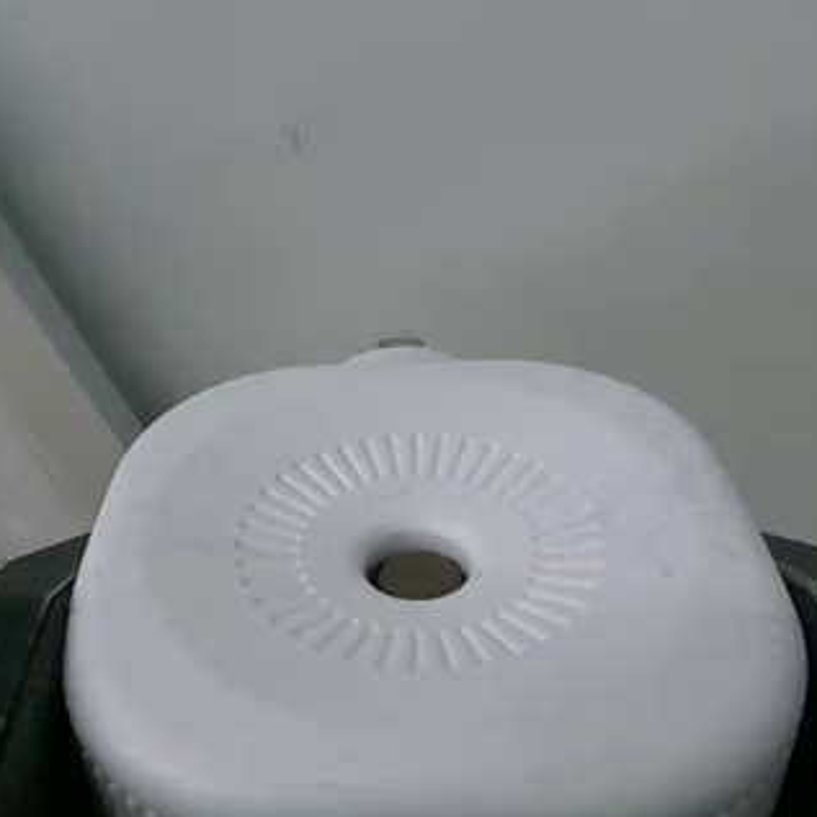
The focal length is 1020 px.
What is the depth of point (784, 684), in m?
0.068
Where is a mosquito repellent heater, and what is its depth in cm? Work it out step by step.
Pixel: (434, 661)
Endpoints: (70, 710), (800, 710)
Apparent size = 800 - 70 = 730 px
Physical size ≈ 5.0 cm
Depth = focal length * physical size / apparent size = 1020 * 5.0 / 730 = 7.0 cm
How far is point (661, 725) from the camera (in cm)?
6.5
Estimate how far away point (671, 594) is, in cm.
7.4
